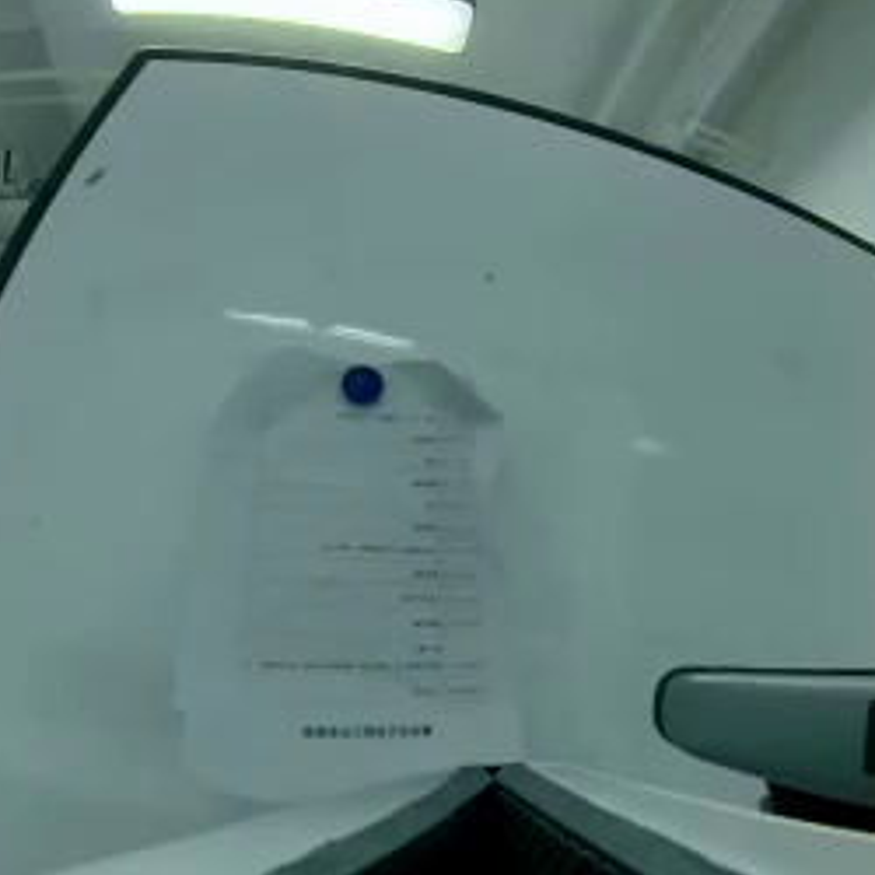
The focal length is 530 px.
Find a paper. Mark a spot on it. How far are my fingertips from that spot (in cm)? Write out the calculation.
Where the fingertips would meet: pixel (515, 754), depth ≈ 11.0 cm
Paper: pixel (351, 586), depth ≈ 33.5 cm
Forward = object depth − fingertip depth = 33.5 − 11.0 = 22.5 cm
Right of the fingertips ≈ -9.1 cm
Down from the fingertips ≈ -0.5 cm
Total distance = √(forward² + right² + down²) = √(22.5² + (-9.1)² + (-0.5)²) = 24.3 cm
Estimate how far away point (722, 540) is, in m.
0.413
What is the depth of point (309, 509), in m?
0.342
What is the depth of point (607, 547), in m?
0.386
